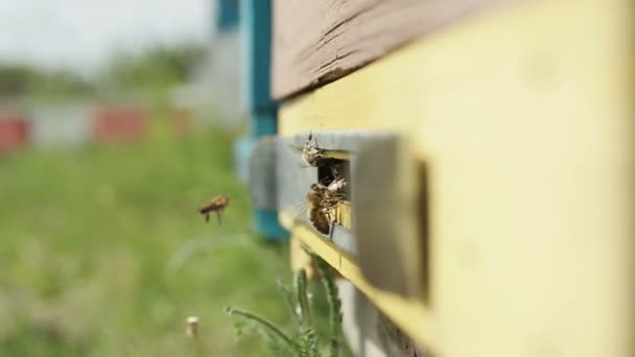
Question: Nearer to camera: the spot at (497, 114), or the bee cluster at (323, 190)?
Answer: spot at (497, 114)

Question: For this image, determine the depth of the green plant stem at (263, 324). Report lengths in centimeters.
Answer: 57.1

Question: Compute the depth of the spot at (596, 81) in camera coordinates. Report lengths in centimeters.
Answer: 33.3

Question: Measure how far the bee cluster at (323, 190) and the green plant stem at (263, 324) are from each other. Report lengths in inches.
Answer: 3.6

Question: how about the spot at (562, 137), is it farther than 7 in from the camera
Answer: Yep.

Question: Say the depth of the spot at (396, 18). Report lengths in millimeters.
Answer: 429

